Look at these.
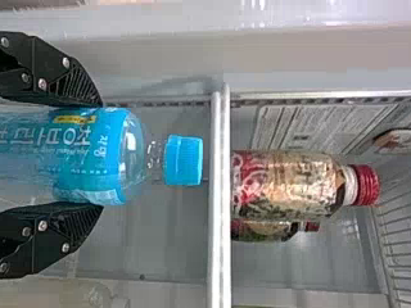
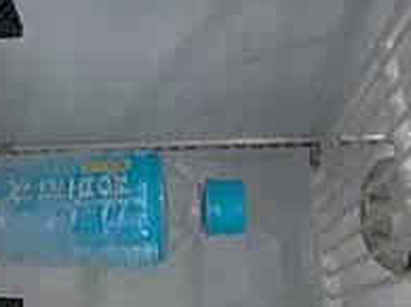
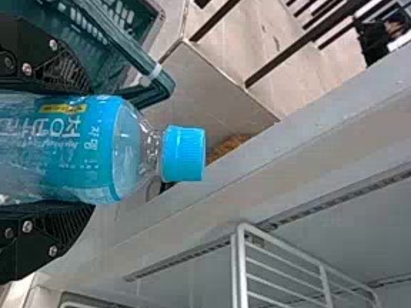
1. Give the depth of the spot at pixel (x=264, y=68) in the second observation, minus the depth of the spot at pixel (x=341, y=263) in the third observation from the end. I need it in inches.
-9 in
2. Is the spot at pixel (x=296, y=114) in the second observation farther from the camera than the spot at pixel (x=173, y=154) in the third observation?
yep
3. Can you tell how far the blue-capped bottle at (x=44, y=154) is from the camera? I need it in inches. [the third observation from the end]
around 6 in
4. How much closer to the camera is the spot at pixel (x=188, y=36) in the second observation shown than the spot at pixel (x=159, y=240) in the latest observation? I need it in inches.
6 in
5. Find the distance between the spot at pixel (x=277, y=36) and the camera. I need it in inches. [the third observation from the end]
around 8 in
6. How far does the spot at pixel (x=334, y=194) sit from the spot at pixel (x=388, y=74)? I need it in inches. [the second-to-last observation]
around 5 in
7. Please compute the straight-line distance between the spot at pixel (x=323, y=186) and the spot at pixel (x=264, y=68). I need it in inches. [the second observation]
around 5 in
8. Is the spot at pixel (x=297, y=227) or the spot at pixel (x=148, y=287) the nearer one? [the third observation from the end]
the spot at pixel (x=297, y=227)
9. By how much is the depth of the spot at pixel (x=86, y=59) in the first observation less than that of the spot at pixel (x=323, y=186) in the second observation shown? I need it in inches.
5 in
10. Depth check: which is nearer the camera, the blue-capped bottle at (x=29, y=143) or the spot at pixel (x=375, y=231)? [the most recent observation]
the blue-capped bottle at (x=29, y=143)
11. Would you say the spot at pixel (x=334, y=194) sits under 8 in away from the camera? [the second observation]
nope
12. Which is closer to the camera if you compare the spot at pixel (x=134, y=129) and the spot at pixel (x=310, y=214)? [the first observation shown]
the spot at pixel (x=134, y=129)
